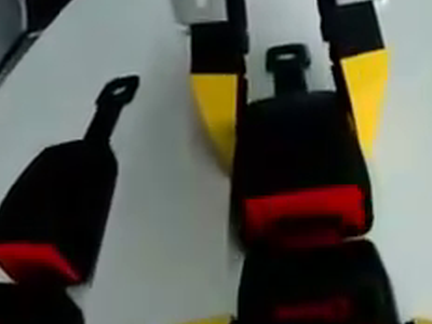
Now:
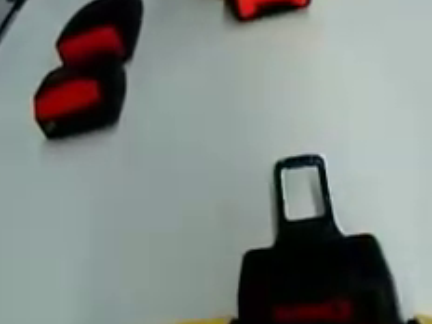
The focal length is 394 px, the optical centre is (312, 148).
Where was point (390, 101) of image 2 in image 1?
out of view
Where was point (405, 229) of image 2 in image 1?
out of view
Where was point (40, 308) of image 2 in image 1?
out of view
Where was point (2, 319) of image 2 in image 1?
out of view
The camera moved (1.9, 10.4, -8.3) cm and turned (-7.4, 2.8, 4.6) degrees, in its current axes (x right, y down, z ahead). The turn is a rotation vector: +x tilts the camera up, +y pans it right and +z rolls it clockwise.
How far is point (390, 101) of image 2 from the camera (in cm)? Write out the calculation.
Match in image 1: out of view, so can't triangulate
Estimated depth ≈ 18.8 cm
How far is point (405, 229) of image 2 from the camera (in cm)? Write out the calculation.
Match in image 1: out of view, so can't triangulate
Estimated depth ≈ 14.7 cm
